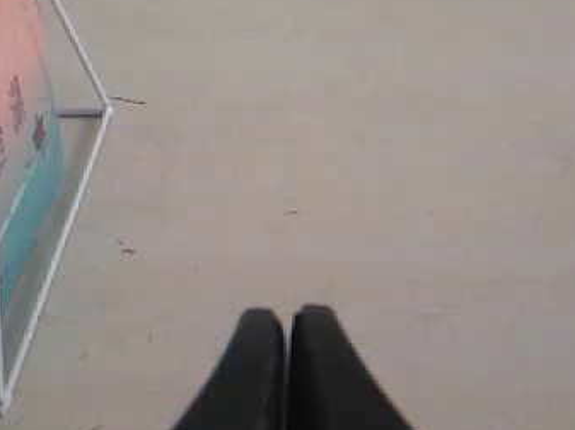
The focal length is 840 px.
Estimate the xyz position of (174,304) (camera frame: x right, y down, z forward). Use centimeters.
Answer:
(-4.8, 3.8, 36.7)

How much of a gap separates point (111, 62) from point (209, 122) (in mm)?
95

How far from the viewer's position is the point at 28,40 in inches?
13.97

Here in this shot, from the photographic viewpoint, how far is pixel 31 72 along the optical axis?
362mm

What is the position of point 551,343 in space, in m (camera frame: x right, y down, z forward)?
(0.107, 0.052, 0.345)

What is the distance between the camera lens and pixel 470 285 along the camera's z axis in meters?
0.371

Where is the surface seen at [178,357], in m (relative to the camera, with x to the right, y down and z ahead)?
(-0.044, 0.057, 0.346)

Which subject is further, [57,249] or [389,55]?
[389,55]

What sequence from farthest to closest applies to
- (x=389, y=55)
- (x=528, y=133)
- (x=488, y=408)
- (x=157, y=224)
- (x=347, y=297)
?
(x=389, y=55), (x=528, y=133), (x=157, y=224), (x=347, y=297), (x=488, y=408)

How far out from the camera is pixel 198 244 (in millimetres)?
395

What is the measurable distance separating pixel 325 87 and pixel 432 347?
0.657 ft

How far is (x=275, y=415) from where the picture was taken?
91mm

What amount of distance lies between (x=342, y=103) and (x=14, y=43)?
0.202 meters

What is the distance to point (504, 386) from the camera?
0.331 m

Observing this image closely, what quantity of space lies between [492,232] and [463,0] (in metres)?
0.239

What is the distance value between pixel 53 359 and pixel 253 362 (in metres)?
0.266

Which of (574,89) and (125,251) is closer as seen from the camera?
(125,251)

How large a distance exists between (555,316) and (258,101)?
8.36 inches

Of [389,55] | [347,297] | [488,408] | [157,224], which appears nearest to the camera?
[488,408]

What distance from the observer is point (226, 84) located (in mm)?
501

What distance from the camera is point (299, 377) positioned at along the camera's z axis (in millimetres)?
98

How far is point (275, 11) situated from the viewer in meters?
0.571
